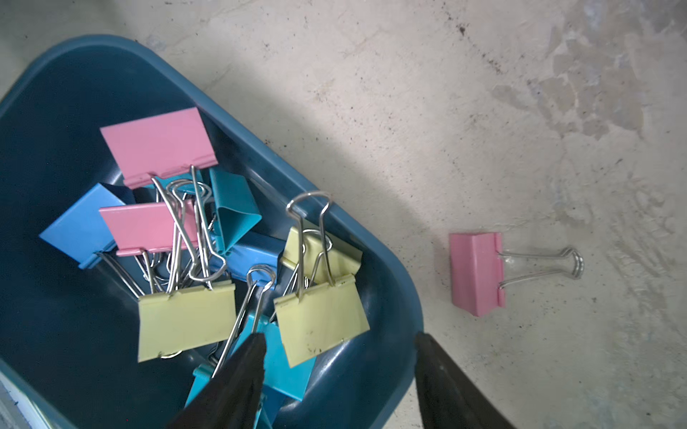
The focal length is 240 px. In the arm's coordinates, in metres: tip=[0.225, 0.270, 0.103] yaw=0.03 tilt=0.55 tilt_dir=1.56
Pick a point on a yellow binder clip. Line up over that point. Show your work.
Yellow binder clip: pixel (320, 315)
Where the gripper would land: (339, 308)
Gap right in the image ~ -0.011 m
Gap up in the image ~ -0.004 m
Image right, in the arm's axes = (cos(yaw), sin(yaw)) = (cos(0.03), sin(0.03)) = (1.000, 0.030)
Image up, in the arm's axes = (-sin(yaw), cos(yaw)) = (-0.030, 1.000)
Move = gap right * image right + gap up * image up = -0.011 * (1.000, 0.030) + (-0.004) * (-0.030, 1.000) = (-0.011, -0.004) m
Target = tip + move = (0.225, 0.270) + (-0.011, -0.004) = (0.214, 0.266) m
Length of the move = sqrt((-0.011)**2 + (-0.004)**2) = 0.012 m
Lined up to begin with (within 0.02 m)? 0.012 < 0.02, so yes
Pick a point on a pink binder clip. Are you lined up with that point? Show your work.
Pink binder clip: pixel (478, 283)
Where the gripper would land: (339, 308)
Gap right in the image ~ 0.093 m
Gap up in the image ~ 0.012 m
Image right, in the arm's axes = (cos(yaw), sin(yaw)) = (cos(0.03), sin(0.03)) = (1.000, 0.030)
Image up, in the arm's axes = (-sin(yaw), cos(yaw)) = (-0.030, 1.000)
Move = gap right * image right + gap up * image up = 0.093 * (1.000, 0.030) + 0.012 * (-0.030, 1.000) = (0.093, 0.015) m
Target = tip + move = (0.225, 0.270) + (0.093, 0.015) = (0.318, 0.285) m
Length of the move = sqrt(0.093**2 + 0.015**2) = 0.094 m
Lined up (within 0.02 m)? 0.094 >= 0.02, so no
